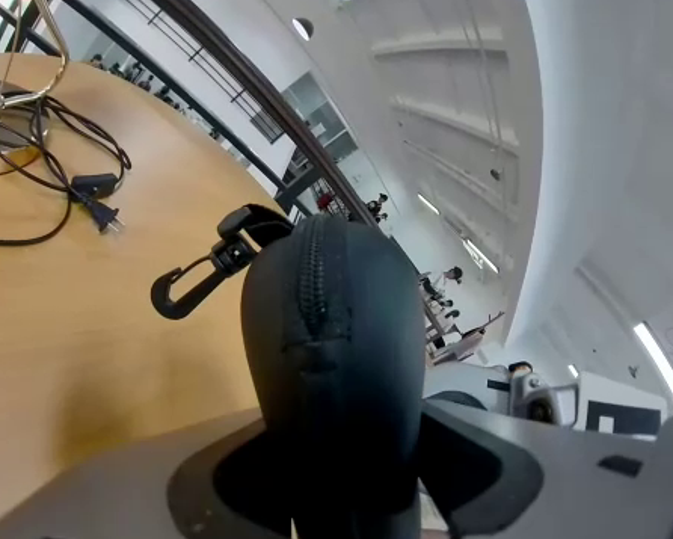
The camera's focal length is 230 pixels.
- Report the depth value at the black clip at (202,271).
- Maybe 29.4 centimeters.
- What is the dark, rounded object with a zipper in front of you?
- It is a dark zippered case or pouch.
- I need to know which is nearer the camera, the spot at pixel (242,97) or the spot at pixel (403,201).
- The nearer one is the spot at pixel (242,97).
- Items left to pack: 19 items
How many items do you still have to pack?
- 19 items
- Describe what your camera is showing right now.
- A dark zippered pouch with a clip is held up in front of a light wooden table with cables on it, in a large white room with people in the background.
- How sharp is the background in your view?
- Somewhat soft and blurry.
